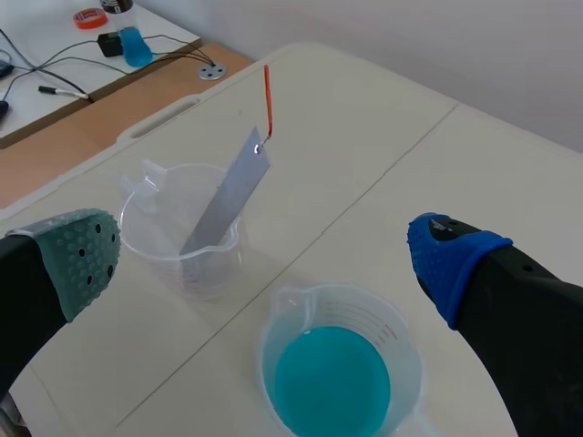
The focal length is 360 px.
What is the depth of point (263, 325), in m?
0.298
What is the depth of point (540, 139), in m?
0.417
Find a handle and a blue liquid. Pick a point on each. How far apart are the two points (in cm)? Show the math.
Handle: at (142, 127), depth ≈ 45.6 cm
Blue liquid: at (137, 50), depth ≈ 89.7 cm
Gap in the image plane ≈ 37.2 cm
Depth gap = 89.7 − 45.6 = 44.1 cm
Distance = √(gap in the image plane² + depth gap²) = √(37.2² + 44.1²) = 57.7 cm
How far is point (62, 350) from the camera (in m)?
0.289
